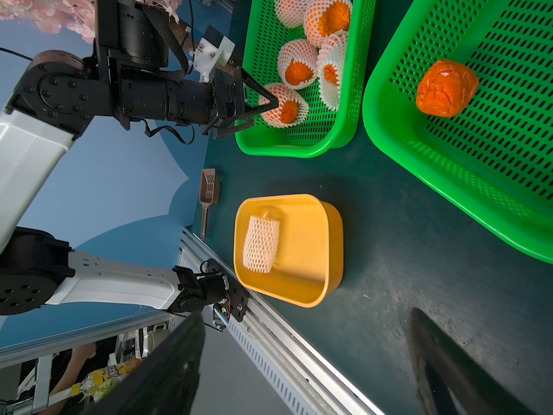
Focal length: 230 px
Measure the sideways offset of the green basket at (528, 160) from the jaws.
[A] right: 246 millimetres
[B] left: 246 millimetres
A
What is the distance between the camera and the green basket at (528, 160)?
[A] 533 millimetres
[B] 252 millimetres
[C] 119 millimetres
B
from the fingertips, is the orange at (450, 82) under 200 millimetres away
[A] No
[B] Yes
A
